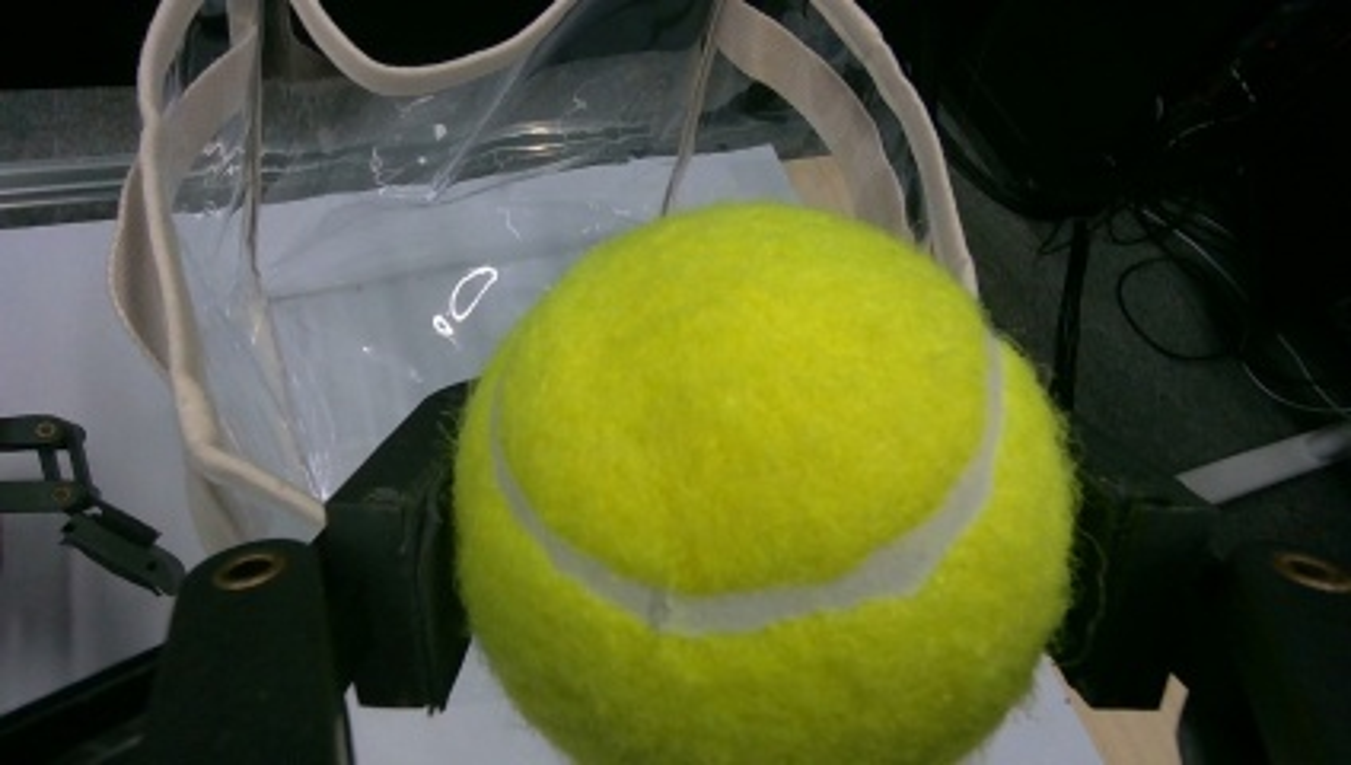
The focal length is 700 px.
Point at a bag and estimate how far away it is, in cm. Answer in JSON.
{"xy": [368, 199], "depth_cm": 40.5}
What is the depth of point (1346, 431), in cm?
130.1
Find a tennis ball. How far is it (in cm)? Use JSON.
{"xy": [766, 486], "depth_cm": 5.7}
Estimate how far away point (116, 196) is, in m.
1.14
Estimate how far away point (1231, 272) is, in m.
1.53
